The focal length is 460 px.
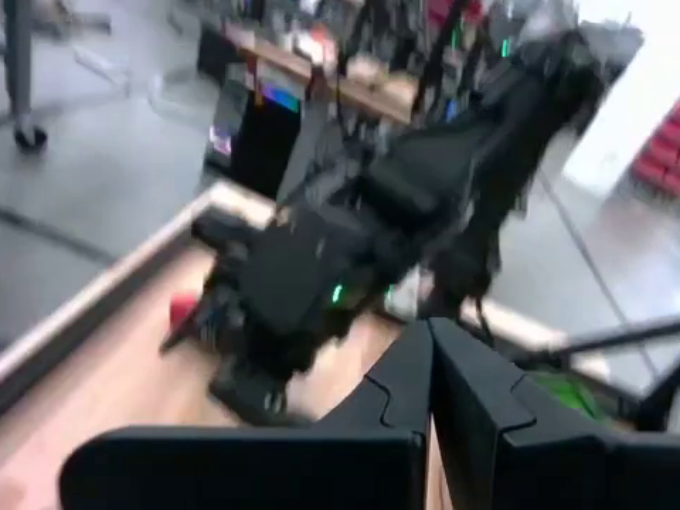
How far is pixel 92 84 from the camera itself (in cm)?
284.4

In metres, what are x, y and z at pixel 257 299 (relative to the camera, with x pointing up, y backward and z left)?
(-0.027, -0.286, 0.050)

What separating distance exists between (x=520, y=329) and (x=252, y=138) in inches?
72.64

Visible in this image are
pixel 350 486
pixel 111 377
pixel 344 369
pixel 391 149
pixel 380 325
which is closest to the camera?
pixel 350 486

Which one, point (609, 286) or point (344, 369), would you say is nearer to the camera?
point (344, 369)

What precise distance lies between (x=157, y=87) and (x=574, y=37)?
10.682ft

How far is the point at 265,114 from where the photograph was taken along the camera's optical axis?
87.39 inches

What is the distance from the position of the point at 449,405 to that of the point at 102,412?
41.2cm

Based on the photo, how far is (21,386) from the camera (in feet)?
1.314

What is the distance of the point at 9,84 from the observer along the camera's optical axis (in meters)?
1.855

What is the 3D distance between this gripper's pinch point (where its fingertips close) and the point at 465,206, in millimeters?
235

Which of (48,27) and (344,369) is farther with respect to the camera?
(48,27)

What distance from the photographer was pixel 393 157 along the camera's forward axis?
0.332 meters

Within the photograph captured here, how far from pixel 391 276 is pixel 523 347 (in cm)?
46.6

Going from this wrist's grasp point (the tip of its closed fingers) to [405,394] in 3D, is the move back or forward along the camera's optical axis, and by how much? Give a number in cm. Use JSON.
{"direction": "back", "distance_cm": 4.1}

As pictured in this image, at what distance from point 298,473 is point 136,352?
0.487 meters

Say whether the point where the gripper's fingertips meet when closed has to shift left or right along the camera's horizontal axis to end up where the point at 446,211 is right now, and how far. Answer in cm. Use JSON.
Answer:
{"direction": "right", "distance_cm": 5.5}

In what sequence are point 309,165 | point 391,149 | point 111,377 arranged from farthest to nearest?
point 309,165
point 111,377
point 391,149

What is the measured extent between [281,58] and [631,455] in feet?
6.742

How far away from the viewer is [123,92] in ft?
9.519

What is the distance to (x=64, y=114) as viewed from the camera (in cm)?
242.6

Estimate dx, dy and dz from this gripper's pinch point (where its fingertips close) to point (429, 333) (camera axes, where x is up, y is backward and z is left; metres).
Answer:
(0.004, 0.016, 0.002)

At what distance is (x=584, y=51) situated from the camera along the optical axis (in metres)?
0.392

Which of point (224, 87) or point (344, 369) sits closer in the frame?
point (344, 369)

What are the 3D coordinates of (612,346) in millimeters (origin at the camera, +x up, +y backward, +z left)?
(-130, -614, -386)

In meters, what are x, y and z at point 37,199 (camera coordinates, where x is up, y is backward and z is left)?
(0.212, -1.842, 1.143)

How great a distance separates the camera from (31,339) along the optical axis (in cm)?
43.3
